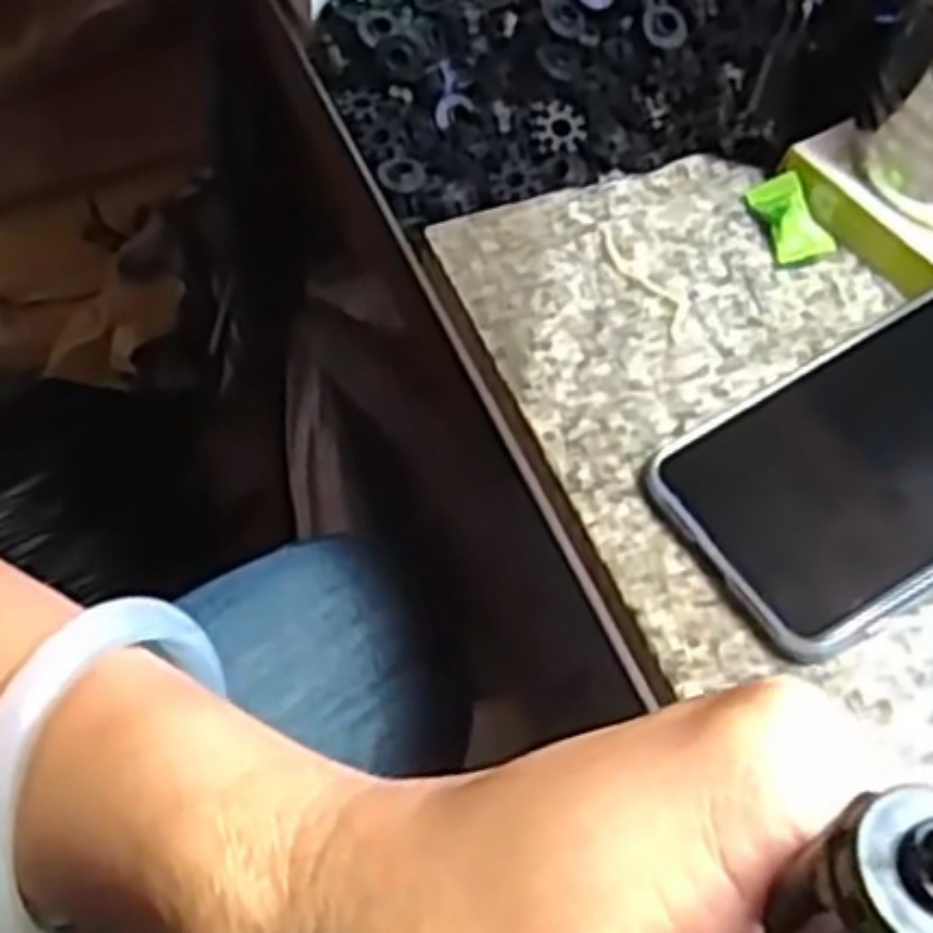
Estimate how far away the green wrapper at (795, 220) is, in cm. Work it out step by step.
Opposite edges: (765, 179), (811, 266)
Real size ≈ 3.4 cm
Apparent size = √((811 − 765)² + (266 − 179)²) = 98 px
Focal length ≈ 1320 px
Depth = focal length × real size ÷ apparent size = 1320 × 3.4 ÷ 98 = 45.8 cm
